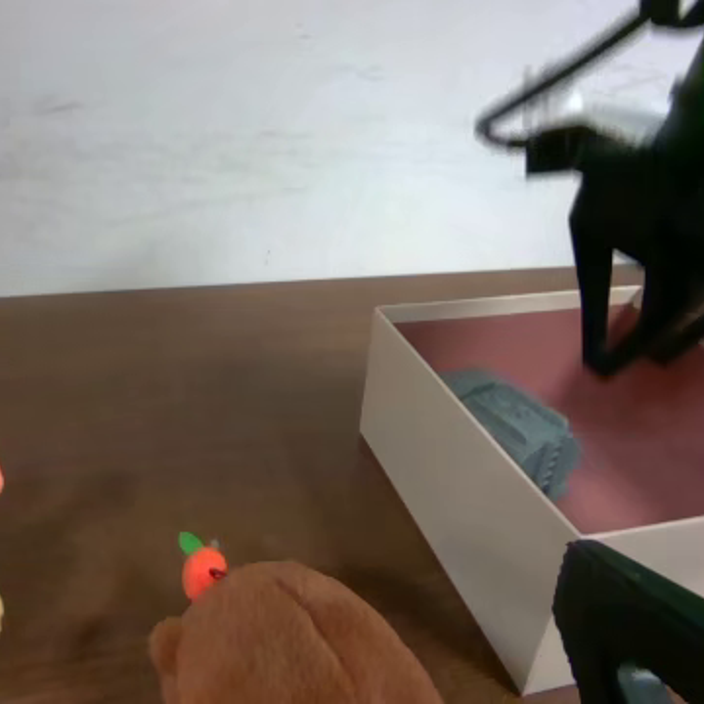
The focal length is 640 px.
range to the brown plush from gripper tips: 11 cm
